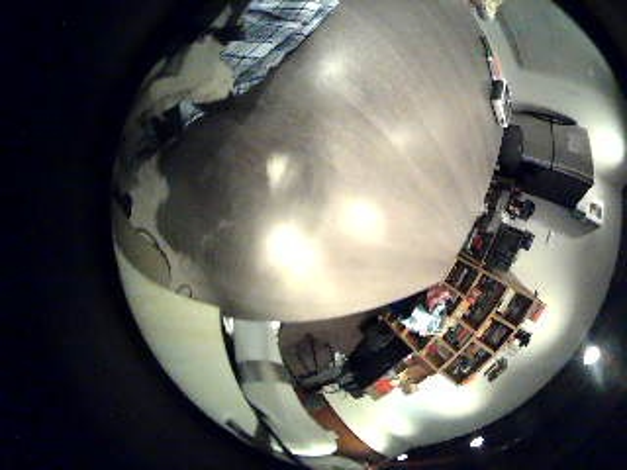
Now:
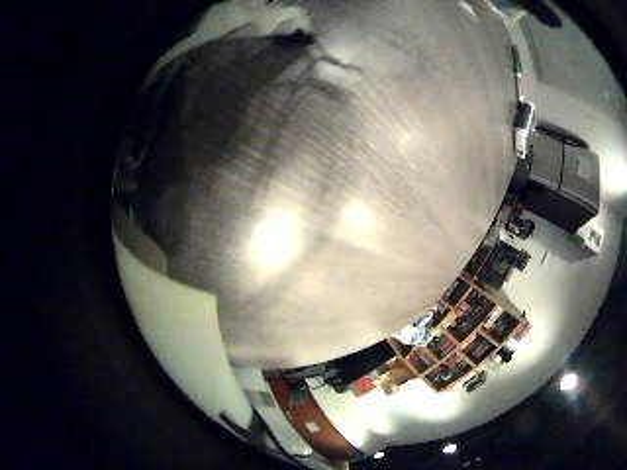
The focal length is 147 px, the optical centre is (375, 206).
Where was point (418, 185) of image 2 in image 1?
[417, 110]
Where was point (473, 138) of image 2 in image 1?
[448, 94]
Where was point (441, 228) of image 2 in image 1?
[439, 154]
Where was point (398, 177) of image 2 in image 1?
[405, 101]
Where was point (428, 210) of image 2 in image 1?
[426, 132]
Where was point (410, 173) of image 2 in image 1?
[411, 101]
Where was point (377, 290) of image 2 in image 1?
[399, 194]
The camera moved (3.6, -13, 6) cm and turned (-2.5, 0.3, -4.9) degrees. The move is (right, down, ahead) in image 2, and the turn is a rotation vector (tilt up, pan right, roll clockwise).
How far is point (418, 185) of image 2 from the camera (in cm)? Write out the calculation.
Same point in image 1: (417, 110)
Lens distortion: too large to triangulate
Estimated depth ≈ 12.9 cm
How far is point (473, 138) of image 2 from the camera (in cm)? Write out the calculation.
Same point in image 1: (448, 94)
Lens distortion: too large to triangulate
Estimated depth ≈ 15.7 cm
